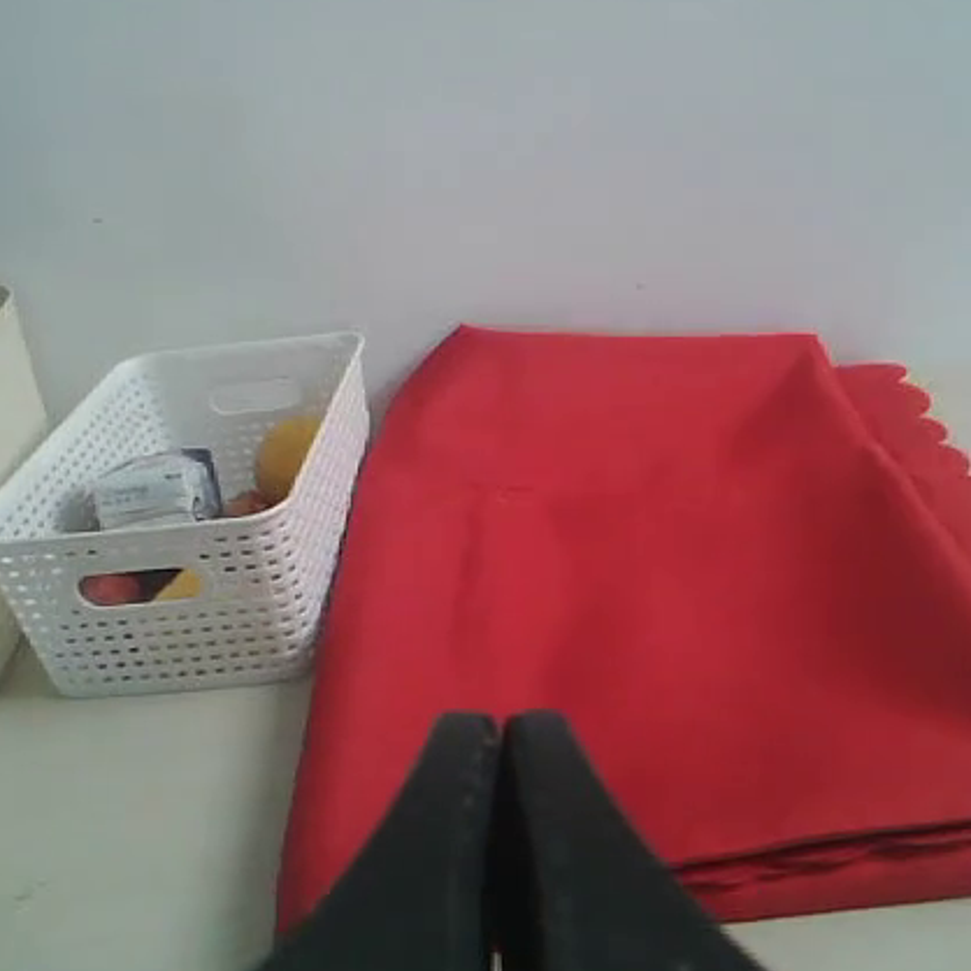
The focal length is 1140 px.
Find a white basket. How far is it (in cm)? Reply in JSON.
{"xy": [247, 628], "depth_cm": 49.8}
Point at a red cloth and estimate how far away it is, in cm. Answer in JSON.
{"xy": [711, 547], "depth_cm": 54.3}
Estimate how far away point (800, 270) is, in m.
0.68
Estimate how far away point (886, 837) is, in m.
0.36
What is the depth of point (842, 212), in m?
0.66
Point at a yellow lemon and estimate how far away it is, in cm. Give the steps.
Position in the image: (289, 442)
Edge pixels: (264, 493), (298, 417)
Apparent size = √((298 − 264)² + (493 − 417)²) = 83 px
True size ≈ 4.5 cm
Depth = focal length × true size / apparent size = 1140 × 4.5 / 83 = 61.8 cm
